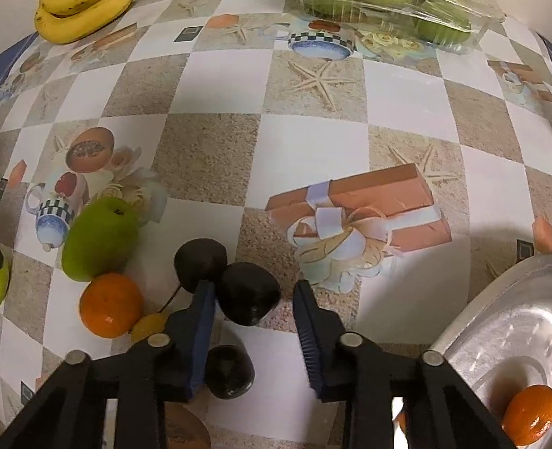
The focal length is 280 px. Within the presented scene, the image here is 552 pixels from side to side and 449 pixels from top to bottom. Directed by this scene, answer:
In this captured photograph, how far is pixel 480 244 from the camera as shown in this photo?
0.434 feet

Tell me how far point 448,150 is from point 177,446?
242mm

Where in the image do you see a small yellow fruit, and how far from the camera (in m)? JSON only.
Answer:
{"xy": [147, 324], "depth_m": 0.117}

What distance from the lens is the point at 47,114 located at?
0.191 meters

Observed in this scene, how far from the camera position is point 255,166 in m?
0.155

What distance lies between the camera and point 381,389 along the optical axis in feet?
0.197

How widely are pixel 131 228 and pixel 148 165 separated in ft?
0.167

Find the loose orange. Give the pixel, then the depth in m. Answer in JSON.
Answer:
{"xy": [110, 304], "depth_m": 0.112}

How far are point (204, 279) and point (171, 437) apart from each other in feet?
0.333

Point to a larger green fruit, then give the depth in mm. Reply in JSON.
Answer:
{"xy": [100, 238], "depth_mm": 120}

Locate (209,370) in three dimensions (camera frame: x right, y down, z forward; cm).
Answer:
(-2.8, 6.6, 11.0)

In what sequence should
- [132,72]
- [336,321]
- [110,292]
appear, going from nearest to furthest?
[336,321] < [110,292] < [132,72]

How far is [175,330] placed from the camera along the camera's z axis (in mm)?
84

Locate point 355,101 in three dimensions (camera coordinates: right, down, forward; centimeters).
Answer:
(5.2, -7.7, 16.1)

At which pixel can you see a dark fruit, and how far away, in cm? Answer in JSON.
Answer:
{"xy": [247, 292], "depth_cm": 11.7}

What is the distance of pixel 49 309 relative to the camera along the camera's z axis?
0.142 m

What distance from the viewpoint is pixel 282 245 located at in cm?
14.3

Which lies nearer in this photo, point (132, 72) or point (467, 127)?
point (467, 127)

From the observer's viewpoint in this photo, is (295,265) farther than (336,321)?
Yes

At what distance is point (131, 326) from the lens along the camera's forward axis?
117 mm

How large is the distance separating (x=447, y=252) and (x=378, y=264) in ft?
0.143
